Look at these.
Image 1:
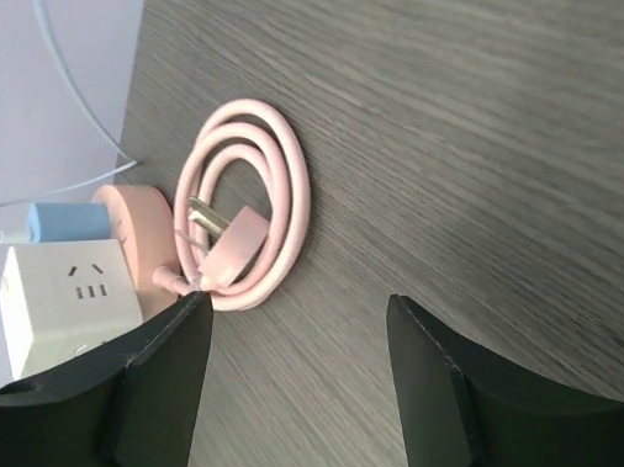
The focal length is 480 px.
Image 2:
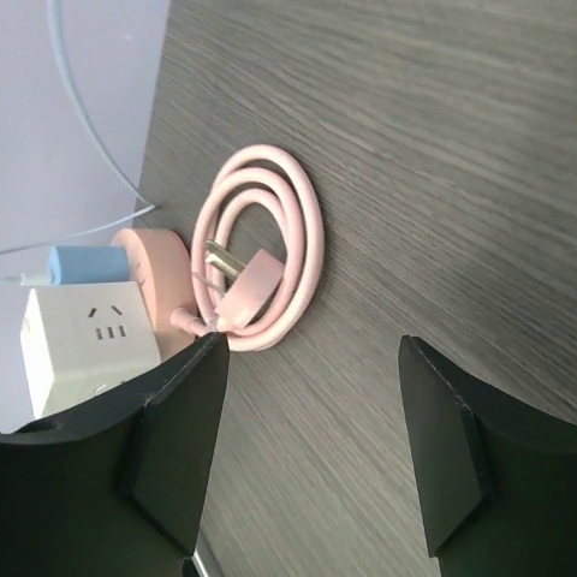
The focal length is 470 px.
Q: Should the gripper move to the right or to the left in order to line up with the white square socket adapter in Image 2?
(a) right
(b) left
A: b
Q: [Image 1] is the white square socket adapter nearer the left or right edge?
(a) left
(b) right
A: a
